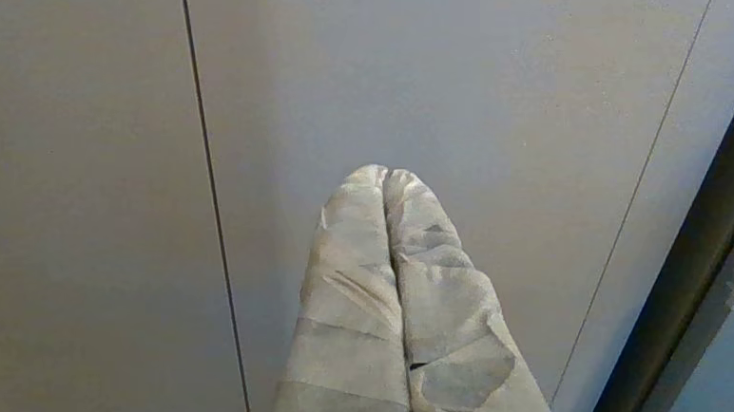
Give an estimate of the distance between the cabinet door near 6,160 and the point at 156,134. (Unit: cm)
about 21.4 centimeters

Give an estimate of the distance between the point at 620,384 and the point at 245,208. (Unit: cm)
about 65.5 centimeters

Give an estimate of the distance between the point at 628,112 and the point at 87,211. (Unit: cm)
about 68.9 centimeters

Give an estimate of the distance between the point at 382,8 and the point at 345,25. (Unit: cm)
about 4.2 centimeters

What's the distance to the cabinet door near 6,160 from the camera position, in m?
about 0.763 meters

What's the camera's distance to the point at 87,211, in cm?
about 81.2 centimeters

